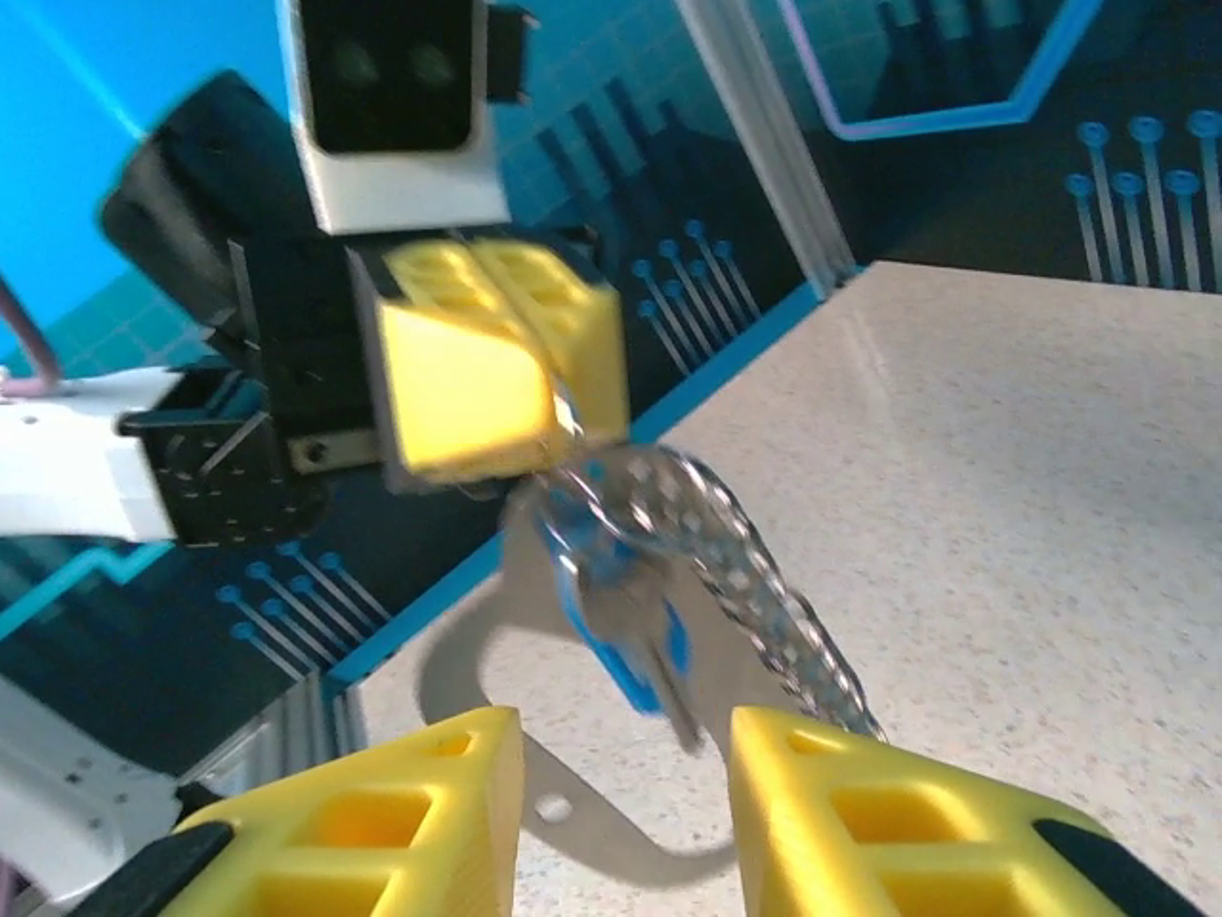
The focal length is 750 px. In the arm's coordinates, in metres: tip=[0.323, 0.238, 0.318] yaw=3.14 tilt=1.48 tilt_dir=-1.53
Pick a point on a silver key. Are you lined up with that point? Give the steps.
Silver key: pixel (625, 616)
Spot straight below the gripper: below the picture
Offset right in the picture ≈ -0.010 m
Offset up in the picture ≈ 0.047 m
Picture right, in the arm's axes = (cos(yaw), sin(yaw)) = (cos(3.14), sin(3.14)) = (-1.000, 0.002)
Picture up, in the arm's axes = (-sin(yaw), cos(yaw)) = (-0.002, -1.000)
Move = offset right × picture right + offset up × picture up = -0.010 × (-1.000, 0.002) + 0.047 × (-0.002, -1.000) = (0.010, -0.047) m
New position = tip + move = (0.323, 0.238) + (0.010, -0.047) = (0.333, 0.191) m
Length of the move = √(0.010² + (-0.047)²) = 0.048 m
Lined up (within 0.02 m)? 0.048 ≥ 0.02, so no
